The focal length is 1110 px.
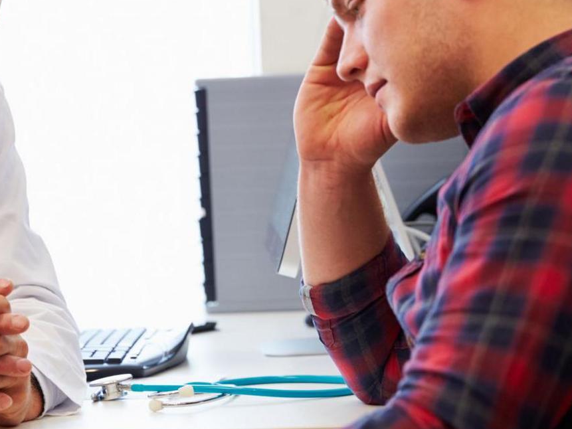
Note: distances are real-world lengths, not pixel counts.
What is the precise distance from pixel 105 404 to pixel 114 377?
0.06m

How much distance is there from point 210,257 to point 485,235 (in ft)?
4.79

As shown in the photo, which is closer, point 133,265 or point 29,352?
point 29,352

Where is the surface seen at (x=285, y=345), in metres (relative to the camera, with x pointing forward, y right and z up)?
(1.68, 0.00, -0.20)

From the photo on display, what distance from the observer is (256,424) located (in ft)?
3.65

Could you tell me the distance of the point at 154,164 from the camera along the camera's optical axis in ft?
9.65

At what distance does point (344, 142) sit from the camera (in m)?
1.20

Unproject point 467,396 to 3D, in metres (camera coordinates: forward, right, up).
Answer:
(0.67, 0.11, -0.11)

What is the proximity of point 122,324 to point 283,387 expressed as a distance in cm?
134

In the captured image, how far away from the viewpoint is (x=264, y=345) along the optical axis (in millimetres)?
1697

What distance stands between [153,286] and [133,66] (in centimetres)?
59

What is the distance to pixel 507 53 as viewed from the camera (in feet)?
2.89

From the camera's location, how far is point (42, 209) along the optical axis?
297 centimetres

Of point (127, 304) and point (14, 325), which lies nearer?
point (14, 325)

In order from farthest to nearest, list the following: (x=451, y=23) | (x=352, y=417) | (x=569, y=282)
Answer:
(x=352, y=417) > (x=451, y=23) > (x=569, y=282)

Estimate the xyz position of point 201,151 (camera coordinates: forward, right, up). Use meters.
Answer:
(2.11, -0.16, 0.12)

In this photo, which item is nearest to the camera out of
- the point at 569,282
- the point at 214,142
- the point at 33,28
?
the point at 569,282

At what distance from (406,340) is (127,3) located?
76.3 inches

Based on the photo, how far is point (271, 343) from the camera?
172cm

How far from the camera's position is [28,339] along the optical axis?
4.33 feet

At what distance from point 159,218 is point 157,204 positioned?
0.12ft

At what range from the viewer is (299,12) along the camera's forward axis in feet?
8.85

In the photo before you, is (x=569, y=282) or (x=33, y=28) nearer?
(x=569, y=282)
